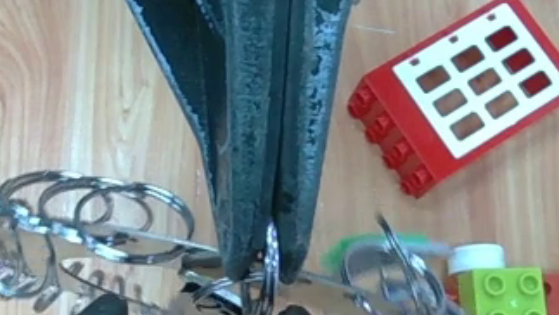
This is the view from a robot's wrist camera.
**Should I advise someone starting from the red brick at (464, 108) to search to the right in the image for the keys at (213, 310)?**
no

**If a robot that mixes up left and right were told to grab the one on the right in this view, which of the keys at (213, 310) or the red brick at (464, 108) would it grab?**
the keys

